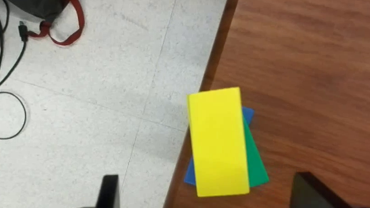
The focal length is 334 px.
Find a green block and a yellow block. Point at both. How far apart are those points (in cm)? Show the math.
Green block: at (255, 163), depth ≈ 19.6 cm
Yellow block: at (219, 142), depth ≈ 18.5 cm
Difference across the image ≈ 2.7 cm
Depth difference = 19.6 - 18.5 = 1.1 cm
Total distance = √(difference across the image² + depth difference²) = √(2.7² + 1.1²) = 2.9 cm
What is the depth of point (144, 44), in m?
1.000
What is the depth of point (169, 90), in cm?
100.2
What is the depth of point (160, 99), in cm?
101.1
